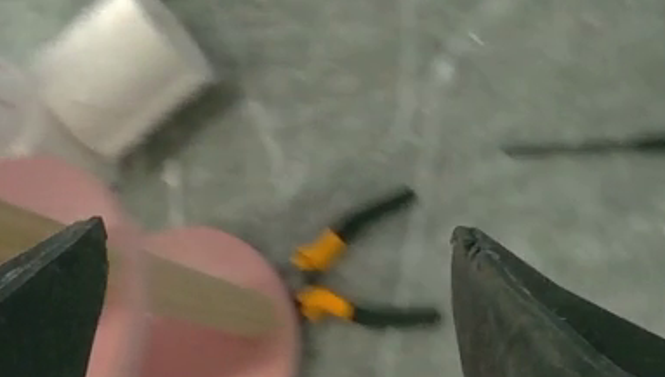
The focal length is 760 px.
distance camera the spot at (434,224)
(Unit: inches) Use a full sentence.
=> The spot at (434,224) sits 19.9 inches from the camera.
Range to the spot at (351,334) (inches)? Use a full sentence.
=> The spot at (351,334) sits 20.0 inches from the camera.
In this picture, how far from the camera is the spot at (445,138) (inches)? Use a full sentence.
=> The distance from the camera to the spot at (445,138) comes out to 20.5 inches.
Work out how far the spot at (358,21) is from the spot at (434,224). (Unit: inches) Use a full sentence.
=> The distance of the spot at (358,21) from the spot at (434,224) is about 6.9 inches.
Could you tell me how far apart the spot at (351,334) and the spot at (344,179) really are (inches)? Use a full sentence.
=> The estimated distance from the spot at (344,179) to the spot at (351,334) is 4.3 inches.
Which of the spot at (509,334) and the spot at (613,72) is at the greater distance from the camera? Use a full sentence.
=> As for the spot at (509,334) and the spot at (613,72), the farther away is the spot at (613,72).
